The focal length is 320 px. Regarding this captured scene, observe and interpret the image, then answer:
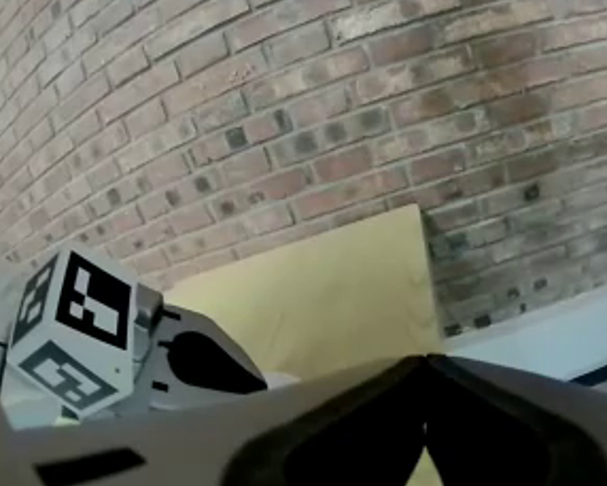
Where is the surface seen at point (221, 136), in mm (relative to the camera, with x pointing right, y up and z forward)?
(-172, 208, 654)

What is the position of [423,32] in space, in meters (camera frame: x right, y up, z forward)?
(0.187, 0.368, 0.457)

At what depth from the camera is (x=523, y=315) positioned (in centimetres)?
66.7

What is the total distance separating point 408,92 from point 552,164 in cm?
33.3

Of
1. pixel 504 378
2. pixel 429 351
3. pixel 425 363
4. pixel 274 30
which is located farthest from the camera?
pixel 274 30

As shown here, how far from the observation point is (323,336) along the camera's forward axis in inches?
14.63

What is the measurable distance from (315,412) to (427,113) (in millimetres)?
565

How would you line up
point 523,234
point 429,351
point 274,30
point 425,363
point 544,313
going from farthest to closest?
point 544,313 > point 523,234 > point 274,30 > point 429,351 > point 425,363

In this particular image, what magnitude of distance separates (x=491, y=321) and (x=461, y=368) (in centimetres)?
74.7

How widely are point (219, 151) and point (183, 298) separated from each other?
314 millimetres

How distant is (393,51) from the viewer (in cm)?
48.8

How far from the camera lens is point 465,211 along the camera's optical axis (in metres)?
0.585

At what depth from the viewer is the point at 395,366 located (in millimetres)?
102

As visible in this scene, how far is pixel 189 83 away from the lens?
620 mm

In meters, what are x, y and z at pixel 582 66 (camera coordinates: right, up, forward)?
(0.499, 0.330, 0.382)

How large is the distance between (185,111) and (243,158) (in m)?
0.155

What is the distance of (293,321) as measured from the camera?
0.431 m

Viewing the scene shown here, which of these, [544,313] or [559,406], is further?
[544,313]

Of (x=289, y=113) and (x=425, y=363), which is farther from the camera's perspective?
(x=289, y=113)

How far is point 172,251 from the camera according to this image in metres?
0.825

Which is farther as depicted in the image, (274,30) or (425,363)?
(274,30)

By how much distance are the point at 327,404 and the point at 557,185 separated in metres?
0.672

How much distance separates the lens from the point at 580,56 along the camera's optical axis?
0.375m
